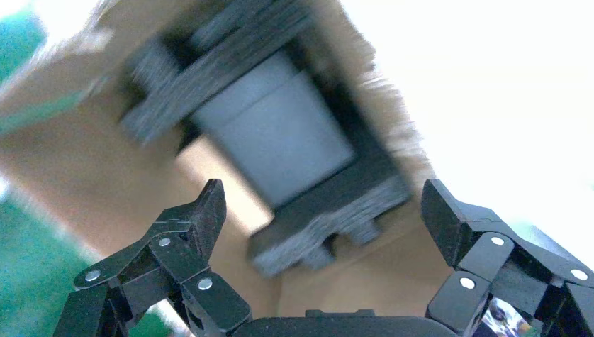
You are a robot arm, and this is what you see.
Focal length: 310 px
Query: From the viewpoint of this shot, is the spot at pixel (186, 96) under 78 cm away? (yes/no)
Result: Yes
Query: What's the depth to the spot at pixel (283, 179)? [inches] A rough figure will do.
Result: 23
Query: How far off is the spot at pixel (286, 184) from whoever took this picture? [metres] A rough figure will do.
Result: 0.60
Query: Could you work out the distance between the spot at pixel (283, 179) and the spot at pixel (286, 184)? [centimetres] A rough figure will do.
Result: 1
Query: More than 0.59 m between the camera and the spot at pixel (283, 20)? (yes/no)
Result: No
